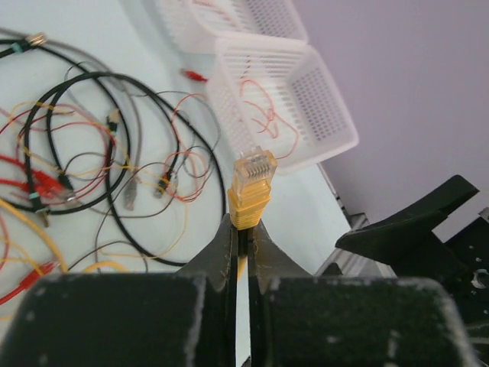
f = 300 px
Let me know the depth of the yellow plug @ <248, 194>. A rough figure will do. Say it as you would aloud. Answer: eleven centimetres
Kindly provide the distance between the red plug @ <192, 76> and the yellow plug @ <248, 194>. A rough figure will do. Say it as you would aloud. Answer: fifty-two centimetres
